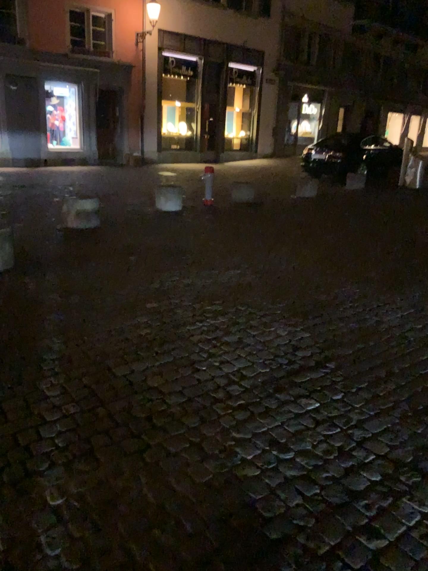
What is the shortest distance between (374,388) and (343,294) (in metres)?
1.49

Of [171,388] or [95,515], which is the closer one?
[95,515]

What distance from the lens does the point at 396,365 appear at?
280 centimetres

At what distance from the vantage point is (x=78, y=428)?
217 cm

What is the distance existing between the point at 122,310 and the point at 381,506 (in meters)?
2.26

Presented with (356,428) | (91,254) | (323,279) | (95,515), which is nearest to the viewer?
(95,515)

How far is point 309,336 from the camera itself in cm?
315

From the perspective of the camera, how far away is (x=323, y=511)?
1.74 meters

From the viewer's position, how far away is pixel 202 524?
1668 millimetres

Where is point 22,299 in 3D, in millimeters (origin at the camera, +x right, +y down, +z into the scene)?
(-1489, 153, 3715)

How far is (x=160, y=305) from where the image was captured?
362cm

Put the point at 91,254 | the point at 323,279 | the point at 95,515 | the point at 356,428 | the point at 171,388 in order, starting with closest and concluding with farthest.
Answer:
1. the point at 95,515
2. the point at 356,428
3. the point at 171,388
4. the point at 323,279
5. the point at 91,254

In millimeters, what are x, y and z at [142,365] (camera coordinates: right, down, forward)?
(-404, 496, 2730)

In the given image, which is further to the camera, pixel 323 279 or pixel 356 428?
pixel 323 279

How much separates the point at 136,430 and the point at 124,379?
1.52 ft

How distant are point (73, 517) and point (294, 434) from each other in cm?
99

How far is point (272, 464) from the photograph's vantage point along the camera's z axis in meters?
1.97

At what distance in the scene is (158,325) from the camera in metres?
3.26

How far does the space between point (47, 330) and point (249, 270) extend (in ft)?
6.79

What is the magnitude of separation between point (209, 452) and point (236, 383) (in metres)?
0.59

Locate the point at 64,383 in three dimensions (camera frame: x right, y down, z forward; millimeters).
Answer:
(-787, 553, 2525)

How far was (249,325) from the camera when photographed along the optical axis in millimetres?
3303
